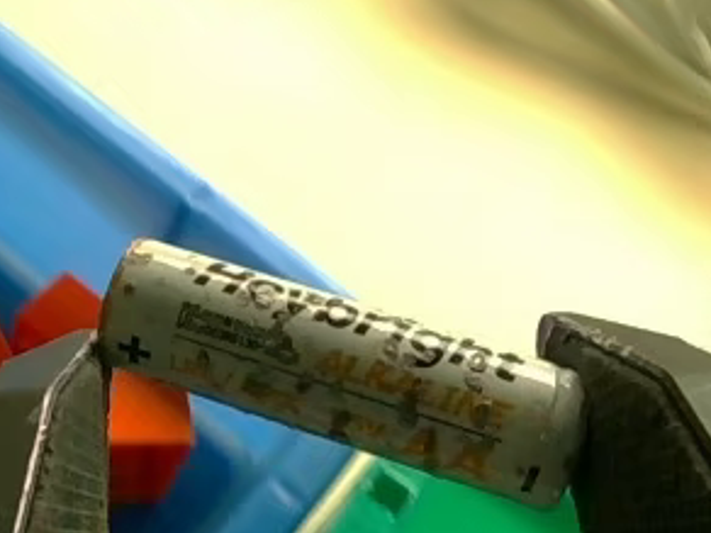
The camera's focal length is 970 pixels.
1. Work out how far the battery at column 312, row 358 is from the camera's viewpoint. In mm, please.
Looks like 94 mm.
